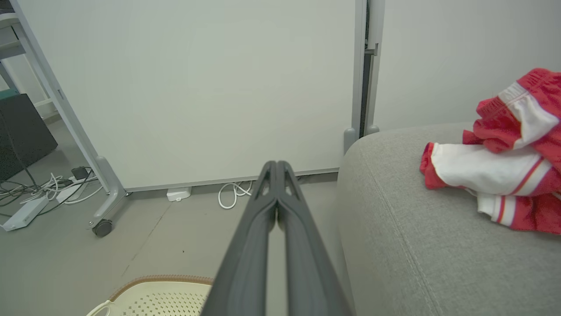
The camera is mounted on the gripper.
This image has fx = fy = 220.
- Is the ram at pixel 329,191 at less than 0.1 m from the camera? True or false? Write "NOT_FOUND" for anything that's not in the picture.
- NOT_FOUND
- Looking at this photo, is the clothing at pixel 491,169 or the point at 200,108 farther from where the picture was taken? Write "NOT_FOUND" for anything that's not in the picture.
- Depth comparison of the clothing at pixel 491,169 and the point at 200,108: the farther is the point at 200,108.
